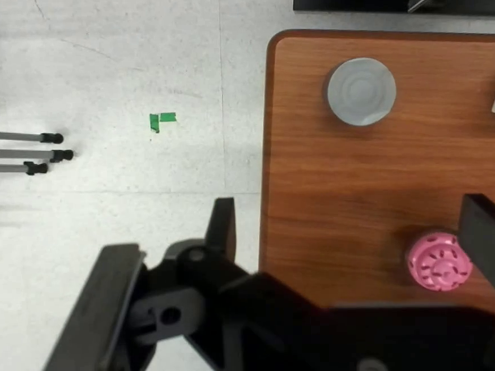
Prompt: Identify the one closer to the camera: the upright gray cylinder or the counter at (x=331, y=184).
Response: the upright gray cylinder

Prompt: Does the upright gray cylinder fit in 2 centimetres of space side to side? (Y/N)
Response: N

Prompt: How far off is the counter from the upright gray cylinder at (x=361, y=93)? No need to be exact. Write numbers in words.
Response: ten centimetres

